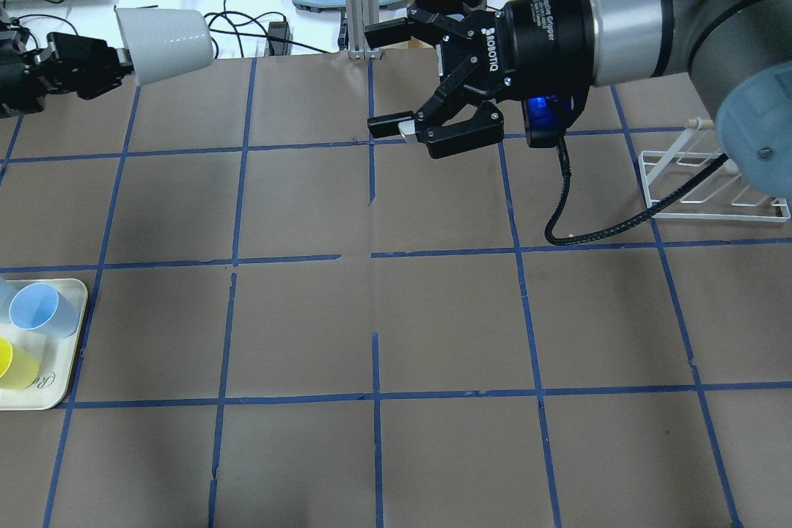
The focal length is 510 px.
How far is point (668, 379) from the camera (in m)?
0.773
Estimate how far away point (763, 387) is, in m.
0.764
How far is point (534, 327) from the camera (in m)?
0.818
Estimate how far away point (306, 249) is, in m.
0.896
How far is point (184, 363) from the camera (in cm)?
82.6
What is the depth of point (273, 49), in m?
1.157
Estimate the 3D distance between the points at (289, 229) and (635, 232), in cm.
59.8
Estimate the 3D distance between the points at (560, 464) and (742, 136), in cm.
57.2
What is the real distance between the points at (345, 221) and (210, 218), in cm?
24.7
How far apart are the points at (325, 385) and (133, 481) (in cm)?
31.0
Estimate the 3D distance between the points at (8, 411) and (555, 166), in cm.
100.8
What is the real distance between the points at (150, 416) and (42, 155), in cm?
58.4
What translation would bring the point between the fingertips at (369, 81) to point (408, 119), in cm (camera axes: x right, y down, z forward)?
3.0, 4.1, -3.2
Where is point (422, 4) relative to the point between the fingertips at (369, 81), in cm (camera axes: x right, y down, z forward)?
4.5, -6.5, 0.1
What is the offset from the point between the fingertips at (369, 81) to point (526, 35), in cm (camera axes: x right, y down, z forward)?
11.2, -1.0, -6.5
